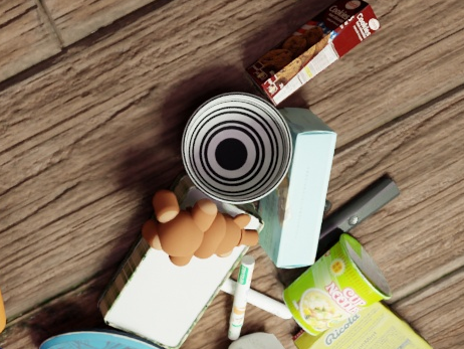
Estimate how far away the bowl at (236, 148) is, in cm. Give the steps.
Edge pixels: (180, 148), (292, 148)
Actual size across the view ≈ 12.5 cm
Size in pixels = 292 - 180 = 112 px
Focal length ≈ 920 px
Distance = focal length * actual size / size in pixels = 920 * 12.5 / 112 = 102.7 cm
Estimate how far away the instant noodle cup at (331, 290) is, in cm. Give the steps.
Edge pixels: (289, 310), (374, 261)
Actual size across the view ≈ 12.3 cm
Size in pixels = sqrt((374 - 289)^2 + (310 - 261)^2) = 98 px
Distance = focal length * actual size / size in pixels = 920 * 12.3 / 98 = 115.5 cm
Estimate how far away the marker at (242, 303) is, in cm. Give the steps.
Edge pixels: (248, 255), (231, 341)
Actual size across the view ≈ 10.8 cm
Size in pixels = sqrt((248 - 231)^2 + (341 - 255)^2) = 88 px
Distance = focal length * actual size / size in pixels = 920 * 10.8 / 88 = 112.9 cm
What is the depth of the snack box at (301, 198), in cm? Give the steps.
Edge pixels: (311, 111), (278, 268)
Actual size across the view ≈ 18.7 cm
Size in pixels = sqrt((311 - 278)^2 + (268 - 111)^2) = 160 px
Distance = focal length * actual size / size in pixels = 920 * 18.7 / 160 = 107.5 cm
